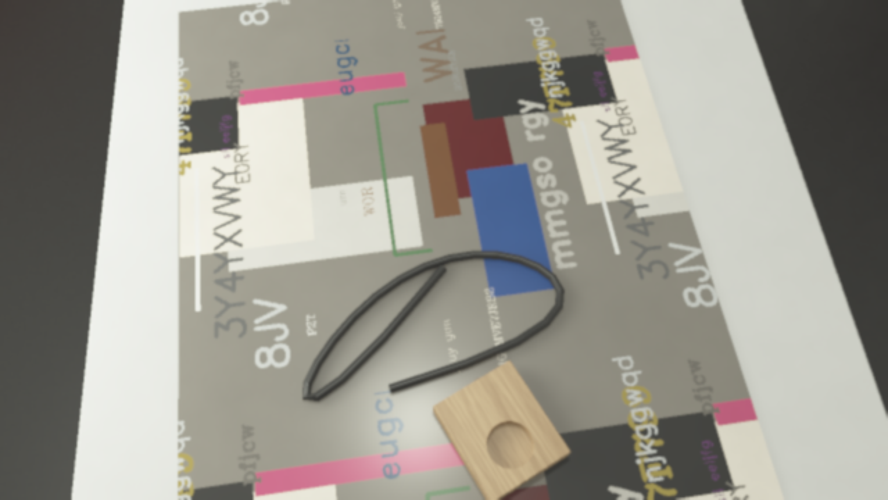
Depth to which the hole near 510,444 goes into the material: 0.008m
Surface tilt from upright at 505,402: 90°
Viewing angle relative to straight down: 25°
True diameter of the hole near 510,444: 0.031m
